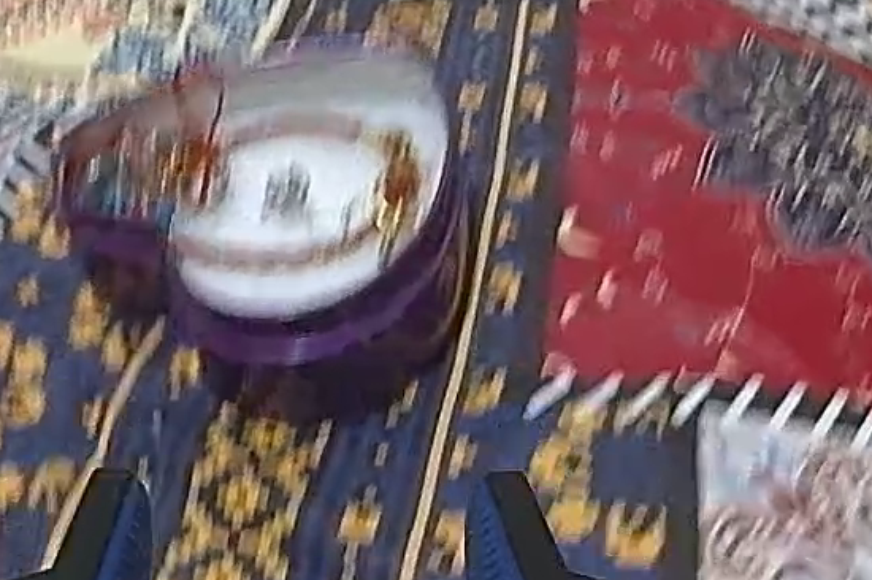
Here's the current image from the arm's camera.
[request] Pick the nearer of the purple-rimmed jewelry box and the patchwork bedspread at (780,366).
[reply] the patchwork bedspread
[request] How much is the distance from the patchwork bedspread at (780,366) to the purple-rimmed jewelry box at (278,203), in cm?
[reply] 12.2 centimeters
[request] Would a ruler show the purple-rimmed jewelry box as wider than 15 centimeters? Return a boolean.
[reply] false
